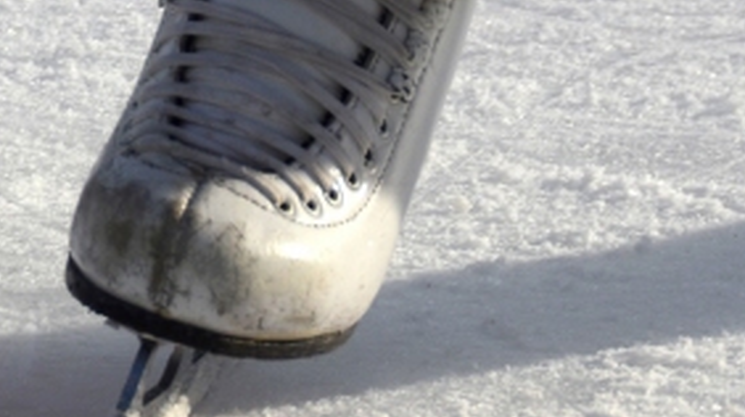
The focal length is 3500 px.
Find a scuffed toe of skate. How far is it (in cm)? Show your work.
Location: (215, 262)
Edge pixels: (77, 212), (357, 318)
Apparent size = sqrt((357 - 77)^2 + (318 - 212)^2) = 299 px
Physical size ≈ 9.5 cm
Distance = focal length * physical size / apparent size = 3500 * 9.5 / 299 = 111.2 cm
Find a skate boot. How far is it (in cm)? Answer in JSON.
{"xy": [262, 154], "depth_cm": 113.3}
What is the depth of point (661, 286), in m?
1.24
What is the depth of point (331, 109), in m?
1.15
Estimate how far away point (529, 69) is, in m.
1.40
